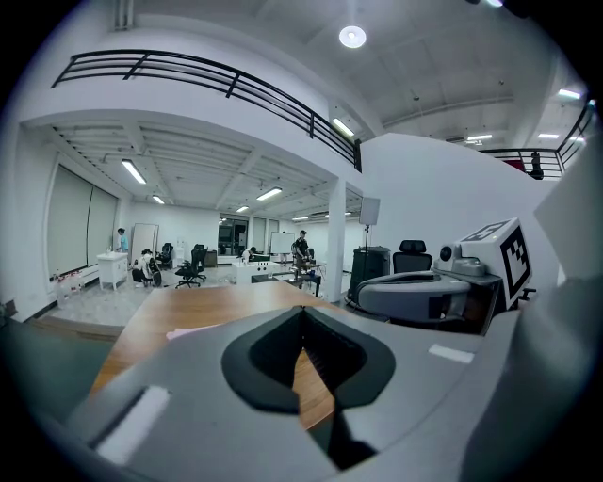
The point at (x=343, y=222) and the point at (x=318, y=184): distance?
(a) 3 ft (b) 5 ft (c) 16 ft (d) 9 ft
(b)
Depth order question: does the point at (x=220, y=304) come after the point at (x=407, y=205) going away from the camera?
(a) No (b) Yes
(a)
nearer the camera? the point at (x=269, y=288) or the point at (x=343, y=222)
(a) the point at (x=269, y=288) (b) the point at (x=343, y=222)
(a)
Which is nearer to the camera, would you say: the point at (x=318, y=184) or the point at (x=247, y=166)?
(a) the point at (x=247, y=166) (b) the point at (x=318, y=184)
(a)
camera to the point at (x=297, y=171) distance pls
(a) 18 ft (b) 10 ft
(b)
